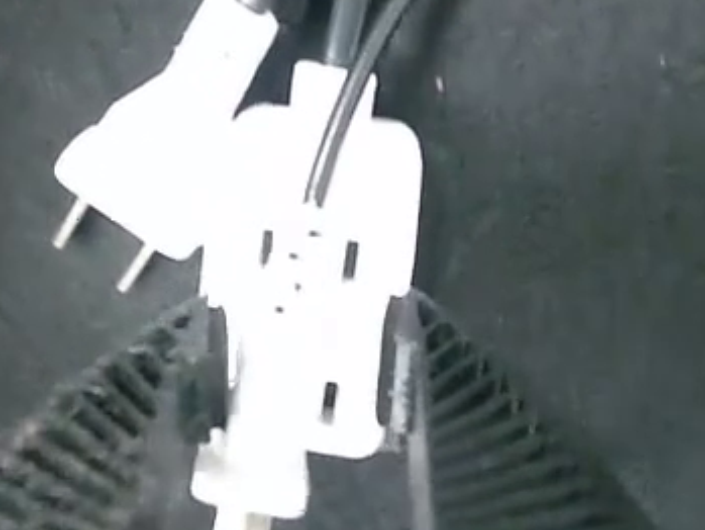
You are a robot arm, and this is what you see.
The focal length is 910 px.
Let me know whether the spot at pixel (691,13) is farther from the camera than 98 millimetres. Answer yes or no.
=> Yes
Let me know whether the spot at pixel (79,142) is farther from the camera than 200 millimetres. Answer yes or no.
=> No
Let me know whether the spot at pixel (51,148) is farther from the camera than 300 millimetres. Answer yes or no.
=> No
